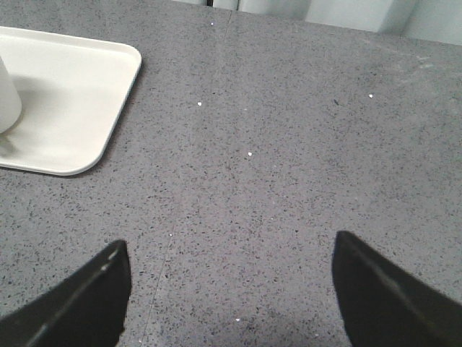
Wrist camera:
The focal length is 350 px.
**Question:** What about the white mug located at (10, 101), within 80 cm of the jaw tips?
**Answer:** yes

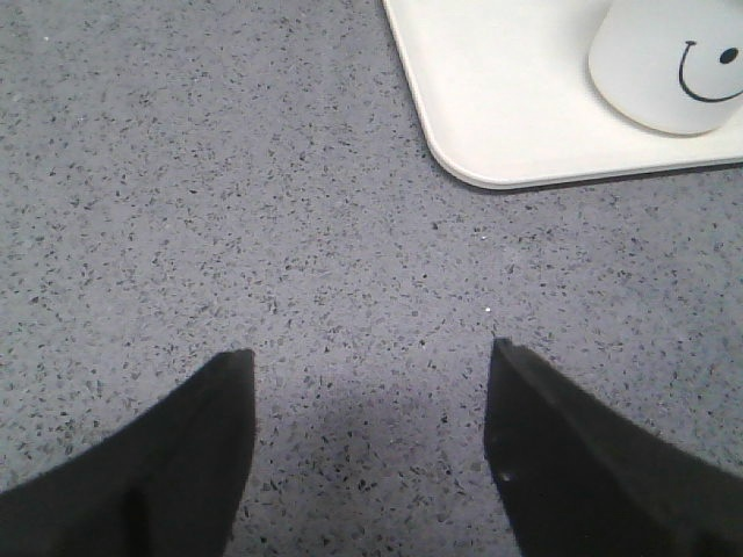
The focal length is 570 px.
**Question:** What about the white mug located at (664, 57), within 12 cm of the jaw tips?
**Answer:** no

